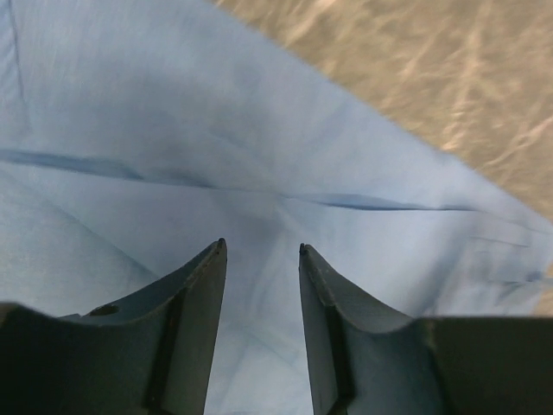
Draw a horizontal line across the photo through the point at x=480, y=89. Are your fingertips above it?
no
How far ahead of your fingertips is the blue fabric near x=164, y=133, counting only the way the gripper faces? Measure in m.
0.047 metres
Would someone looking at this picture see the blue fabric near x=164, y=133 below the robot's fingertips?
no
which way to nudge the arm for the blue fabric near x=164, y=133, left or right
left
